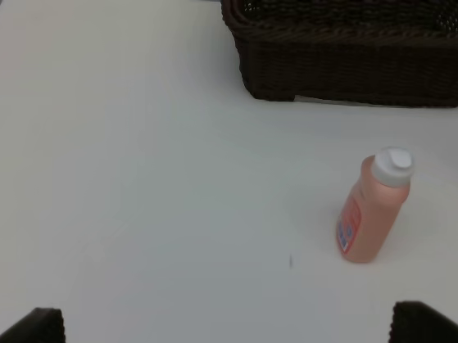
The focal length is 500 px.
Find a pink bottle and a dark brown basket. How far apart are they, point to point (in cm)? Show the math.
Pink bottle: at (378, 196), depth ≈ 34.2 cm
Dark brown basket: at (382, 52), depth ≈ 45.7 cm
Offset across the image ≈ 13.8 cm
Depth offset = 45.7 − 34.2 = 11.5 cm
Distance = √(offset across the image² + depth offset²) = √(13.8² + 11.5²) = 18.0 cm
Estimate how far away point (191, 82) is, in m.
0.552
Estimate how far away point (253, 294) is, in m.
0.394
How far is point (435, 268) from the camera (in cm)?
41.1
